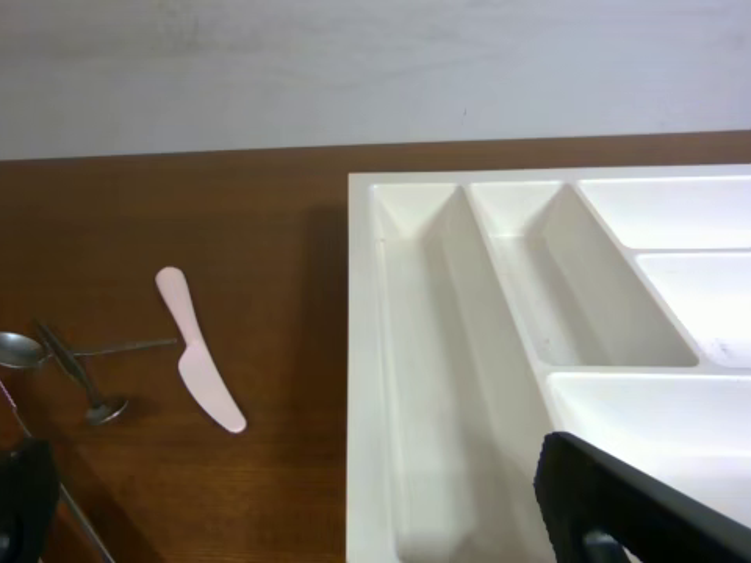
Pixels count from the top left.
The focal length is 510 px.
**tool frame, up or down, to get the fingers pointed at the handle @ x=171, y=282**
To aim directly at the handle @ x=171, y=282, the end effector must shift, in its own frame, down.

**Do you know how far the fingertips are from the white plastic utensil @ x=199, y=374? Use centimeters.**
The distance from the fingertips to the white plastic utensil @ x=199, y=374 is 23.7 centimetres.

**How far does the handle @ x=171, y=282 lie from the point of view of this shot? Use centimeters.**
From the viewpoint of this photo, the handle @ x=171, y=282 is 40.2 centimetres away.

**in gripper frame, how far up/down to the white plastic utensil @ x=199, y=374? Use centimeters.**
For the arm to point straight at the white plastic utensil @ x=199, y=374, its up/down shift in the gripper's frame is 12.2 centimetres down.

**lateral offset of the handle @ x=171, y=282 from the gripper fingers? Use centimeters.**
Centering the tool tip on the handle @ x=171, y=282 calls for a sideways translation of 10.3 centimetres left.

